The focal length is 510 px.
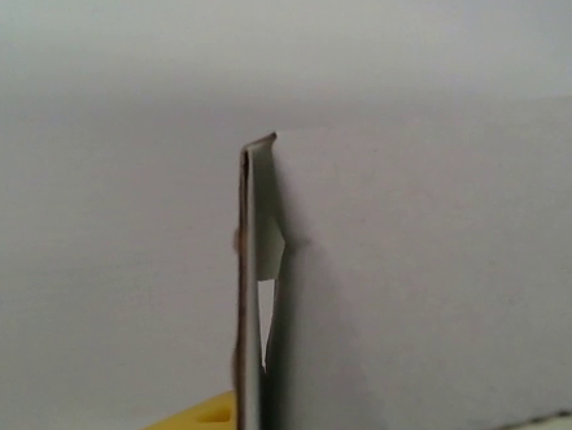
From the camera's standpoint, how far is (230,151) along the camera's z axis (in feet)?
0.818

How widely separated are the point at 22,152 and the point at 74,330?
7.7 centimetres

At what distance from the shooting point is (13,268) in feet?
0.607

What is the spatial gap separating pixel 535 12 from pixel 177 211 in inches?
15.31

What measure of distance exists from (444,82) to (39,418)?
0.308 metres

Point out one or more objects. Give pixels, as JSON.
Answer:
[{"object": "box", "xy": [484, 282]}]

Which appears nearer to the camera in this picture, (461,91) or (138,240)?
(138,240)

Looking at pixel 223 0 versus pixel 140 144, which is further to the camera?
pixel 223 0

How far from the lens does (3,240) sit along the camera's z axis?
18.7 centimetres

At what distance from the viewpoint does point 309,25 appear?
12.37 inches

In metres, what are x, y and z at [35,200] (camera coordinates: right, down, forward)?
(-0.100, -0.006, 0.199)

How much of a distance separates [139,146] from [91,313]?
79 mm

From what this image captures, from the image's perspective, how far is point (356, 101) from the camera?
30.4 centimetres

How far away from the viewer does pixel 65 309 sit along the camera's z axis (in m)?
0.187

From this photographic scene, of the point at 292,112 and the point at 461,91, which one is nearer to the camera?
the point at 292,112

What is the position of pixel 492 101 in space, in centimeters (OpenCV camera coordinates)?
(14.6, -8.0, 36.5)

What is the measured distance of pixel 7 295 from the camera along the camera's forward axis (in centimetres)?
18.0

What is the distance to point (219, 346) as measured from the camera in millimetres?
207
